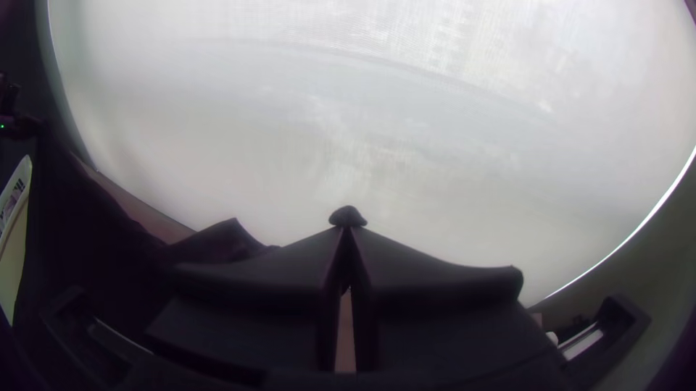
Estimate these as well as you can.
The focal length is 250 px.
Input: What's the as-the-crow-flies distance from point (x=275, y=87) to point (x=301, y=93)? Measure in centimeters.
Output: The real-world distance between point (x=275, y=87) and point (x=301, y=93) is approximately 3.8 centimeters.
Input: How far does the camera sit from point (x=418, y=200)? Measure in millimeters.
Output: Looking through the camera, point (x=418, y=200) is about 373 millimeters away.
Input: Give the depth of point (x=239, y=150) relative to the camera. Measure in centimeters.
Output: The camera is separated from point (x=239, y=150) by 37.8 centimeters.
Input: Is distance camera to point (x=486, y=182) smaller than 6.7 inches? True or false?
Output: False
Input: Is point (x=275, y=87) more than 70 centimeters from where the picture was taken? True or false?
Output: False
